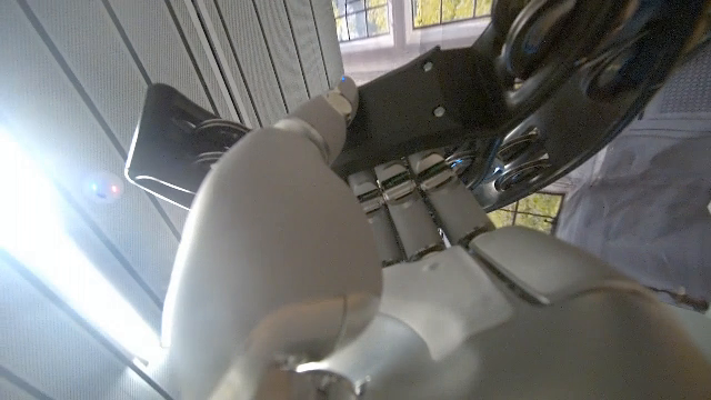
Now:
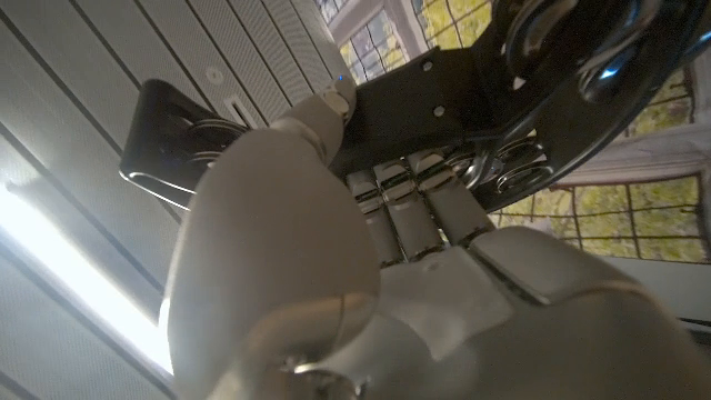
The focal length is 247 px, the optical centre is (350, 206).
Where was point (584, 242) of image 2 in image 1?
hidden
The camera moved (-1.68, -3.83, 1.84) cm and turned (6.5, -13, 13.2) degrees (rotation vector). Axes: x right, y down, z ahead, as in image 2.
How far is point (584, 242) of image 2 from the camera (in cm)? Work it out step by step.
Match in image 1: hidden, so can't triangulate
Depth by eye: about 57.0 cm
